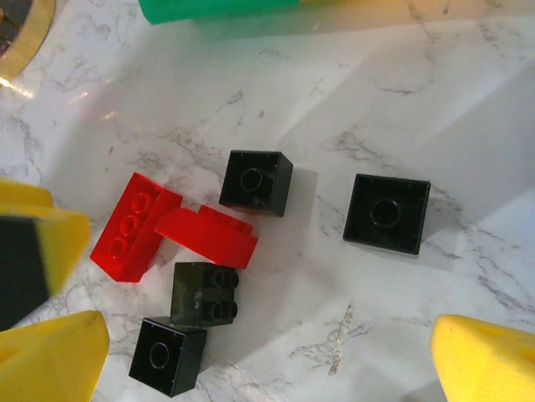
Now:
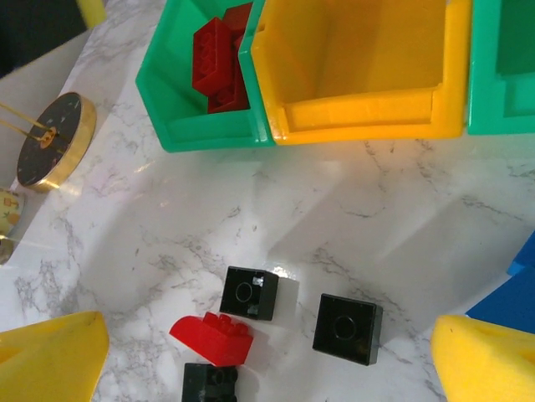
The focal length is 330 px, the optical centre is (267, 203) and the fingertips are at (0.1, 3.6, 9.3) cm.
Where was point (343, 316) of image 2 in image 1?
[384, 199]
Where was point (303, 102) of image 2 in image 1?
out of view
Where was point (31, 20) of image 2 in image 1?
out of view
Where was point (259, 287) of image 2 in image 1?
[271, 173]
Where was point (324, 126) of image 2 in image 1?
out of view
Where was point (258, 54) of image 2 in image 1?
out of view
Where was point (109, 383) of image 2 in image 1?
[79, 297]
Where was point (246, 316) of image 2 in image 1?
[253, 208]
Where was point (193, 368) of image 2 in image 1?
[186, 268]
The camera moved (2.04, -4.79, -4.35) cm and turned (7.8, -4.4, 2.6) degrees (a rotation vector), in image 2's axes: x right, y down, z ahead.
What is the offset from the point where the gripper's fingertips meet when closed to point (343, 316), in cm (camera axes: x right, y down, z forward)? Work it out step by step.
Match in image 1: (384, 199)
Lens distortion: small
With the camera's turn undone = (384, 199) rotated by (-7.8, 4.4, -2.6) degrees = (415, 239)
Shift in y = 239 - 316 = -77 px
Pixels from centre = 239 - 203 = 36 px
Depth = (focal length × move down - pixels from centre × move ahead) / shift = (330 × (-4.79) - 36 × (-4.35)) / (-77) = (-1580.7 - (-156.6)) / (-77) = -1424.1 / (-77) = 18.5 cm
Right of the camera = (x - centre x) × depth / focal length = (343 - 267) × 18.5 / 330 = 4.3 cm
Down from the camera = (y - centre y) × depth / focal length = (316 - 203) × 18.5 / 330 = 6.3 cm
Offset = (right, down, depth) - fingertips = (4.3, 6.3, 18.5) - (0.1, 3.6, 9.3) = (4.2, 2.7, 9.2) cm
Is that point where the fingertips would close? no
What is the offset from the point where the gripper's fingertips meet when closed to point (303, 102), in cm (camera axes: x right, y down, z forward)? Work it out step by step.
Match in image 1: out of view, so can't triangulate
Depth ≈ 21.7 cm
Right of the camera = (x - centre x) × depth / focal length = (303 - 267) × 21.7 / 330 = 2.4 cm
Down from the camera = (y - centre y) × depth / focal length = (102 - 203) × 21.7 / 330 = -6.6 cm
Offset = (right, down, depth) - fingertips = (2.4, -6.6, 21.7) - (0.1, 3.6, 9.3) = (2.3, -10.2, 12.4) cm
Is that point where the fingertips would close? no
